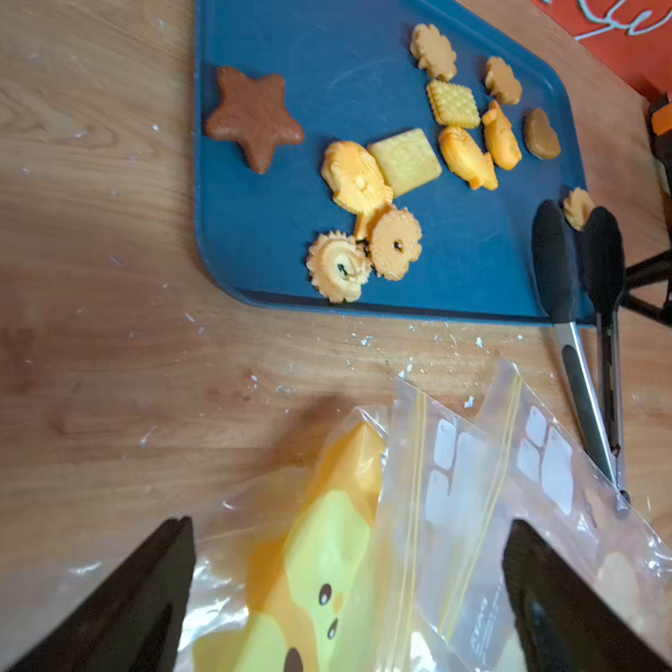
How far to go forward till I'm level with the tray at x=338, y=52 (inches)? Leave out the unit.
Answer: 9.7
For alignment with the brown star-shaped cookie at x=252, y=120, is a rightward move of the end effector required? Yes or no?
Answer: No
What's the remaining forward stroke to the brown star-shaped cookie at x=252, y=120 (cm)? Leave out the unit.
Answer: 15.7
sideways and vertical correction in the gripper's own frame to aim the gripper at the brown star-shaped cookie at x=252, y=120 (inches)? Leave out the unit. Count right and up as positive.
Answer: [-2.0, 3.5]
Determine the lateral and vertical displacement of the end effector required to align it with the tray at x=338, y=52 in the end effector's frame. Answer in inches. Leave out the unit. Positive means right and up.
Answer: [-0.3, 5.0]
